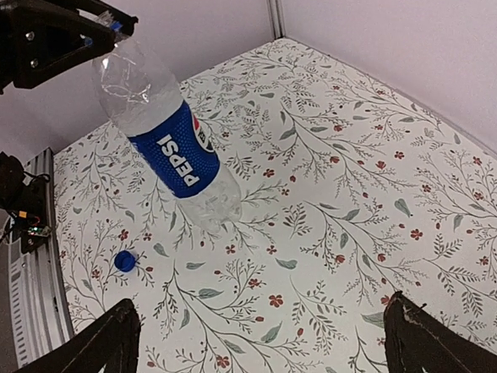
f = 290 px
Input: To shove the bottle seen at (142, 101) toward the middle of the image, which side of it do you press on, right or left?
Output: left
Input: If the bottle seen at (142, 101) were picked up and set down right beside the blue cap seen at (125, 260), would it have moved mostly toward the camera or away from the camera?
Output: away from the camera
Input: If you pan a magnifier downward starting at the photo's top edge, which of the blue cap seen at (125, 260) or the bottle seen at (142, 101) does it pass over first?
Output: the bottle
Input: If this photo were flipped horizontally, would the blue cap seen at (125, 260) appear on the left or right side of the gripper?
Output: right
Input: Suppose a sheet of paper hides the photo's right half. Would most of the bottle seen at (142, 101) be hidden?
Output: no
Input: Would the bottle seen at (142, 101) have a smaller row number than the blue cap seen at (125, 260) in an image array where row 0 is the top?
Output: yes
